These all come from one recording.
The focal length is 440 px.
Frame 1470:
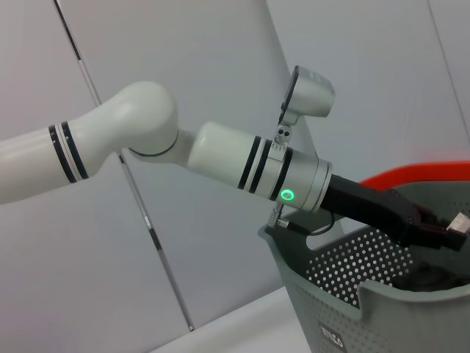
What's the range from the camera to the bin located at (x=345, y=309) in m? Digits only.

0.382

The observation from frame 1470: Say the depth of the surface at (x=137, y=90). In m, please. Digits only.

0.414

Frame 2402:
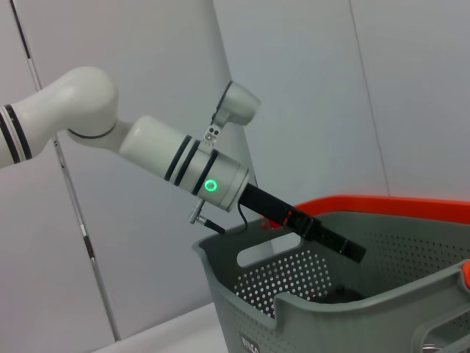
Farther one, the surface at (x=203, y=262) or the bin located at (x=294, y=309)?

surface at (x=203, y=262)

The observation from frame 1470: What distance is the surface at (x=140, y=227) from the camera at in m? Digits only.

0.817

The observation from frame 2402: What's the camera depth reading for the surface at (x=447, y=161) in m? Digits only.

0.519

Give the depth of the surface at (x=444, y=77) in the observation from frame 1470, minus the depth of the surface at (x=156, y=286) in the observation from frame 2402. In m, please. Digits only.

-0.327

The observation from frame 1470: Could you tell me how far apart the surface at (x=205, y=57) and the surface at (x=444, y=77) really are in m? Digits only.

0.435

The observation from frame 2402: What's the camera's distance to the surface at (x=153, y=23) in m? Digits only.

0.857

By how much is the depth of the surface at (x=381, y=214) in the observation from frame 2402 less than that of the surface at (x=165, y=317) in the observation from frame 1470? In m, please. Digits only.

0.211

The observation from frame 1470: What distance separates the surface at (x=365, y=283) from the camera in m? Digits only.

0.327

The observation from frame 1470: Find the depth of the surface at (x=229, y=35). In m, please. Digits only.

0.844

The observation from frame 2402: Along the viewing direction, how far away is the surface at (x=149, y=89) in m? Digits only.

0.860

